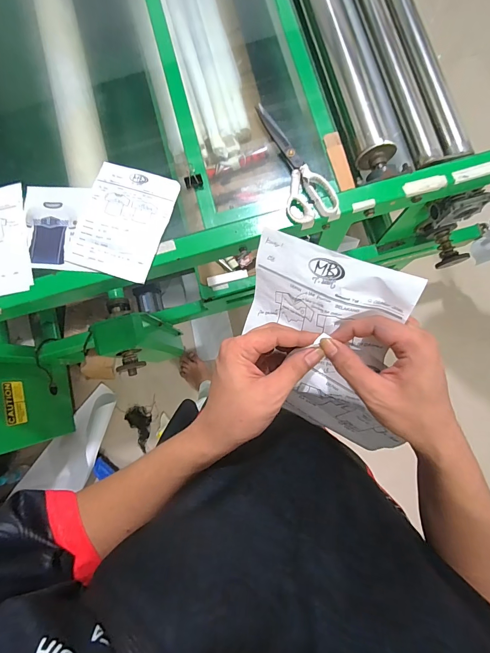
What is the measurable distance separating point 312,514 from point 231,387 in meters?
0.121

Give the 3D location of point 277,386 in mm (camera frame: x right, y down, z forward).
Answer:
(28, 52, 294)

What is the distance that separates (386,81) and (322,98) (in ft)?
0.618

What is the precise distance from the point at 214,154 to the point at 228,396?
84.3 cm

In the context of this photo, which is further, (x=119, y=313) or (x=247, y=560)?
(x=119, y=313)

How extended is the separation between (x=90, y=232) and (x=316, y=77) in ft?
1.681

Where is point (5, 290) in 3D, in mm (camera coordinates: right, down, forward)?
(-437, -66, 620)

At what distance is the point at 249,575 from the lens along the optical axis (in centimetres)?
21.2

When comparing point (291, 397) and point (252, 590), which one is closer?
point (252, 590)

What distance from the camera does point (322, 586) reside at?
0.210 metres

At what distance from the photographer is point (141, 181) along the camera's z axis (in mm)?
631

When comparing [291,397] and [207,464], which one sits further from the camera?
[291,397]

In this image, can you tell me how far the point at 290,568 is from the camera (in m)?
0.220

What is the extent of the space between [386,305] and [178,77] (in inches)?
25.29

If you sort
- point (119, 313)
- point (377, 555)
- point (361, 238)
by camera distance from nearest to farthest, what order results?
point (377, 555)
point (119, 313)
point (361, 238)

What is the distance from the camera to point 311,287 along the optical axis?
1.045 ft

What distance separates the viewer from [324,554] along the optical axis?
0.236 meters

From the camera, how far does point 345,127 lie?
2.039 ft

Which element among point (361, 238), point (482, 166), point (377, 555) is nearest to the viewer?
point (377, 555)

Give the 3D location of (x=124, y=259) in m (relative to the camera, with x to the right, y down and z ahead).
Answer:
(-0.219, -0.122, 0.616)

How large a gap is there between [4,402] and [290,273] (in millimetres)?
1041

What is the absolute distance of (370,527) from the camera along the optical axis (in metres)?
0.270

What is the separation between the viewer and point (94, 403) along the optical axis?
1423 millimetres
